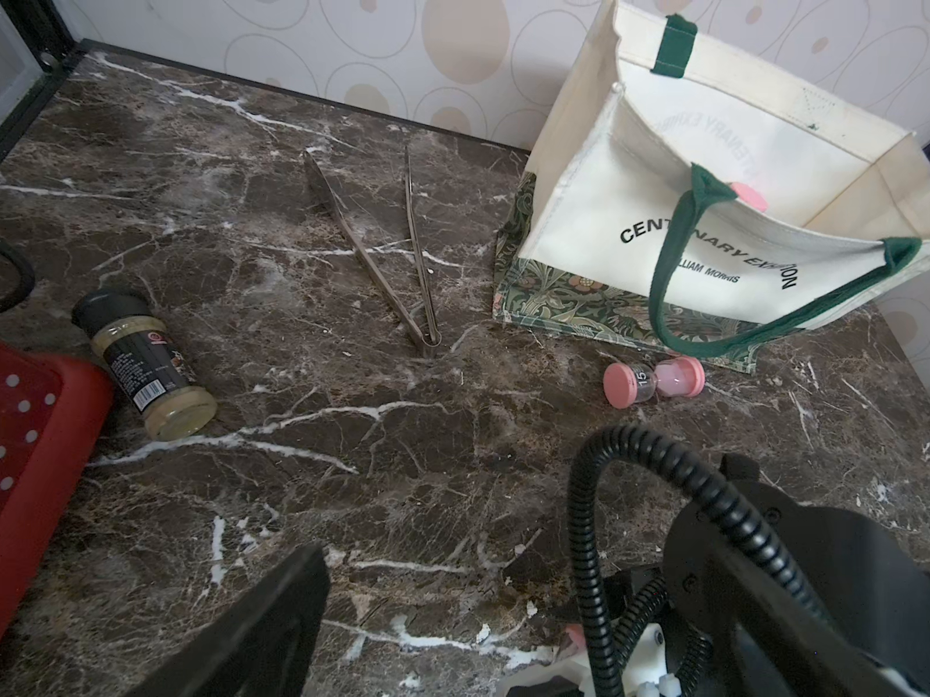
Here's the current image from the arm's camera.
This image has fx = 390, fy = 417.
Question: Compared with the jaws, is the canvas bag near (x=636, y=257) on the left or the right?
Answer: Pretty sure it's right.

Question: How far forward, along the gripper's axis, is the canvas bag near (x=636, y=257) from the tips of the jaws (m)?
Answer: Looks like 0.275 m.

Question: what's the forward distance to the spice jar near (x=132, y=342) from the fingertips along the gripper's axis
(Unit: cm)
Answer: 17.5 cm from the fingertips.

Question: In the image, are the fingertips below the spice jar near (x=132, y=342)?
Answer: Yes.

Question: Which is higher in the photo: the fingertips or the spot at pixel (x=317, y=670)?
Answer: In the photo, the fingertips appear higher than the spot at pixel (x=317, y=670).

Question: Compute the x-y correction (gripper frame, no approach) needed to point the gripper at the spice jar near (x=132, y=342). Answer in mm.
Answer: You'd move 257 mm left and 29 mm down.

